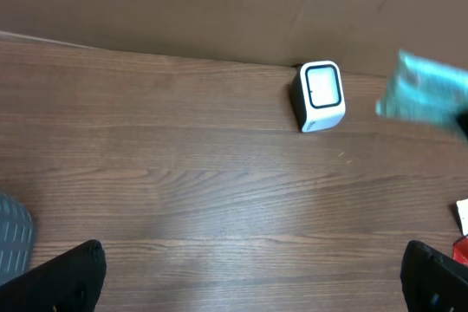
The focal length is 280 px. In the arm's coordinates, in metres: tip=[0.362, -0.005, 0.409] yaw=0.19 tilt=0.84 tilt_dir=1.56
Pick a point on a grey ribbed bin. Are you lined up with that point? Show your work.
Grey ribbed bin: at (2, 228)
Going straight down, the gripper lands at: (193, 261)
Gap right in the image ~ -0.239 m
Gap up in the image ~ 0.034 m
Image right, in the arm's axes = (cos(yaw), sin(yaw)) = (cos(0.19), sin(0.19)) = (0.982, 0.189)
Image up, in the arm's axes = (-sin(yaw), cos(yaw)) = (-0.189, 0.982)
Move = gap right * image right + gap up * image up = -0.239 * (0.982, 0.189) + 0.034 * (-0.189, 0.982) = (-0.241, -0.012) m
New position = tip + move = (0.362, -0.005) + (-0.241, -0.012) = (0.121, -0.017) m
Length of the move = sqrt((-0.241)**2 + (-0.012)**2) = 0.241 m
Lined up (within 0.02 m)? 0.241 >= 0.02, so no
